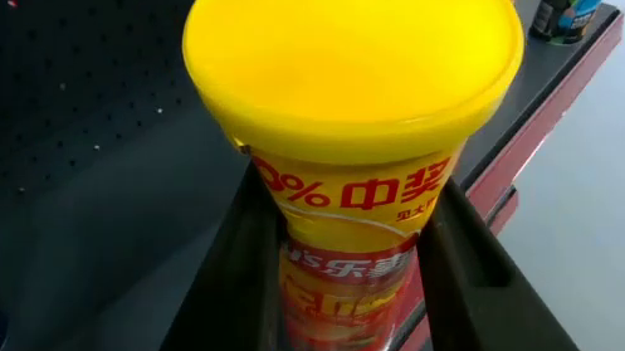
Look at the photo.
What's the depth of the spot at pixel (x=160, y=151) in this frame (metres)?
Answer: 0.424
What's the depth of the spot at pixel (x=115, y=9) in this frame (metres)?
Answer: 0.361
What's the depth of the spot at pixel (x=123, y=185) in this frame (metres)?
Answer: 0.392
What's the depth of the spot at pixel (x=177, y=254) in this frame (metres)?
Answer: 0.338
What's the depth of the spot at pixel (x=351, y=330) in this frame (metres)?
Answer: 0.121
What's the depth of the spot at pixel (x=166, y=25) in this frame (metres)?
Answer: 0.404
